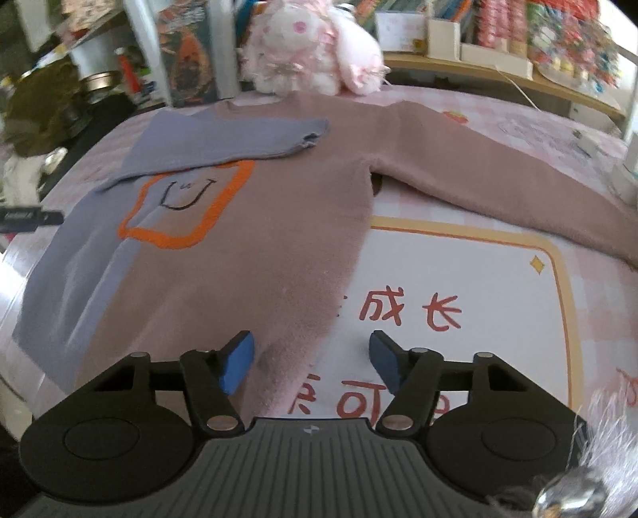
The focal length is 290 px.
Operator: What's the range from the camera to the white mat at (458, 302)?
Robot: The camera's distance to the white mat at (458, 302) comes out to 16.8 centimeters.
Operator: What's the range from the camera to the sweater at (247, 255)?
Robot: The camera's distance to the sweater at (247, 255) comes out to 21.3 centimeters.
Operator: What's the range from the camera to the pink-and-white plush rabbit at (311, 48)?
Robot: The camera's distance to the pink-and-white plush rabbit at (311, 48) comes out to 32.7 centimeters.
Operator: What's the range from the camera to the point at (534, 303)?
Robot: The camera's distance to the point at (534, 303) comes out to 15.4 centimeters.
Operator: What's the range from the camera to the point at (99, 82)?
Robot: The camera's distance to the point at (99, 82) comes out to 55.7 centimeters.
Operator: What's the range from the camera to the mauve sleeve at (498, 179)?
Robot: The camera's distance to the mauve sleeve at (498, 179) comes out to 22.0 centimeters.
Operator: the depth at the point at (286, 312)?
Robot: The camera sees the point at (286, 312) at a depth of 17.8 centimeters.
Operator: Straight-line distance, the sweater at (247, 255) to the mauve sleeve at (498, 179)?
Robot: As the crow flies, the sweater at (247, 255) to the mauve sleeve at (498, 179) is 22.5 centimeters.
